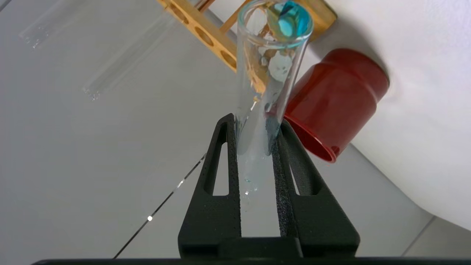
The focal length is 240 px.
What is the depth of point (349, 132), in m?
0.22
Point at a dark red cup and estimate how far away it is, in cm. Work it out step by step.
Location: (339, 90)
Edge pixels: (303, 75), (364, 124)
Span in pixels = sqrt((364 - 303)**2 + (124 - 75)**2) = 78 px
Actual span ~ 7.4 cm
Distance = focal length * actual span / span in pixels = 240 * 7.4 / 78 = 22.8 cm
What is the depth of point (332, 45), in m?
0.24
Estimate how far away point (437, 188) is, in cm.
33.6
